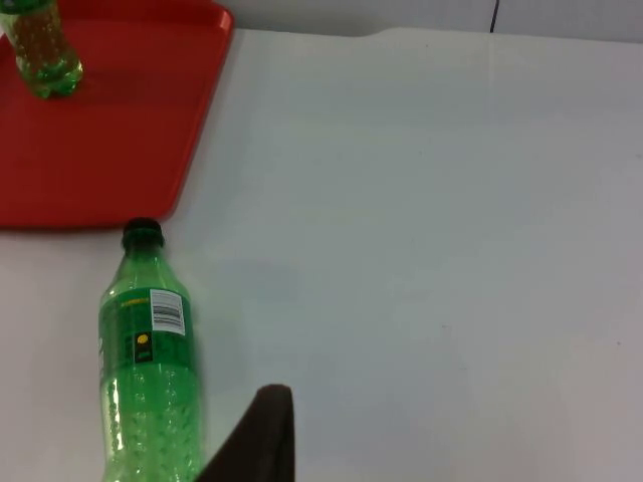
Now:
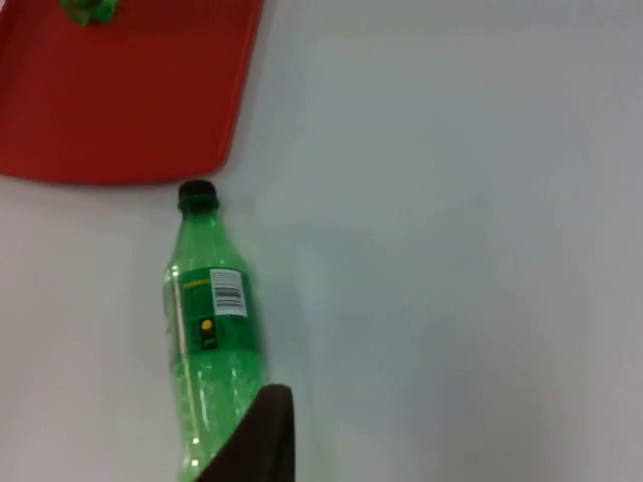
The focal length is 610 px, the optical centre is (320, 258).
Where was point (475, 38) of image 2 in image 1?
[405, 118]
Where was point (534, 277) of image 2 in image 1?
[466, 311]
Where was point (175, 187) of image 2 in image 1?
[121, 228]
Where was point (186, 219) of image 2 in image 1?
[128, 253]
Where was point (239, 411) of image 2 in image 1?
[171, 427]
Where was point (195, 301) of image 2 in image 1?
[132, 318]
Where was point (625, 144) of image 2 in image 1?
[541, 201]
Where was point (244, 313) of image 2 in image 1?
[182, 333]
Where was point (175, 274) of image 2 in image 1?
[113, 296]
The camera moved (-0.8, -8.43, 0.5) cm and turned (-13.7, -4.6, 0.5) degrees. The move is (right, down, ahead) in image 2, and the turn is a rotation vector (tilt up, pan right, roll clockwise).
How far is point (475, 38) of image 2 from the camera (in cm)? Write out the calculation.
In image 1: (405, 118)
Lens distortion: small
With the camera's turn undone = (405, 118) rotated by (13.7, 4.6, -0.5) degrees = (464, -53)
Disparity in y = -53 - 38 = -91 px
Pixels from centre = -53 - 258 = -311 px
Depth = (focal length * move down - pixels from centre * move ahead) / disparity = (610 * (-8.43) - (-311) * 0.5) / (-91) = (-5142.3 - (-155.5)) / (-91) = -4986.8 / (-91) = 54.8 cm
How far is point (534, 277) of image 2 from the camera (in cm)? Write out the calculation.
In image 1: (466, 311)
Lens distortion: small
With the camera's turn undone = (466, 311) rotated by (13.7, 4.6, -0.5) degrees = (520, 162)
Disparity in y = 162 - 277 = -115 px
Pixels from centre = 162 - 258 = -96 px
Depth = (focal length * move down - pixels from centre * move ahead) / disparity = (610 * (-8.43) - (-96) * 0.5) / (-115) = (-5142.3 - (-48)) / (-115) = -5094.3 / (-115) = 44.3 cm
